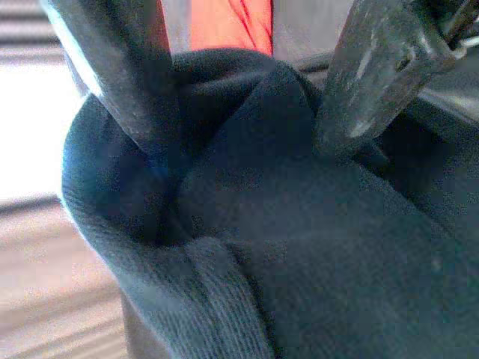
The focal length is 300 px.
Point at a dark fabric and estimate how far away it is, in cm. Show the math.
Position in the image: (281, 253)
Edge pixels: (66, 204), (412, 204)
Size in the image = 412 - 66 = 346 px
True size ≈ 9.3 cm
Depth = focal length · true size / size in the image = 300 · 9.3 / 346 = 8.1 cm
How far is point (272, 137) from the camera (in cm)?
10.1
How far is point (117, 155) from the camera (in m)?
0.084
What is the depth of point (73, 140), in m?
0.076
